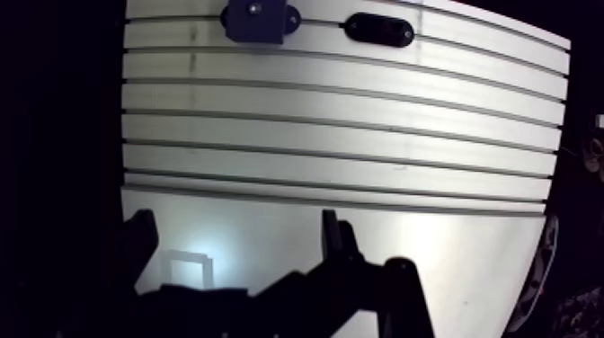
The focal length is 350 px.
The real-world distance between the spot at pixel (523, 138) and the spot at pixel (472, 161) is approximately 11.8 cm.
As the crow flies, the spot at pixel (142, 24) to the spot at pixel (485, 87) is 56.9 cm.
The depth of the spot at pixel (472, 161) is 53.4 cm.
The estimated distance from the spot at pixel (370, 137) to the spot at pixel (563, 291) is 227.7 cm.
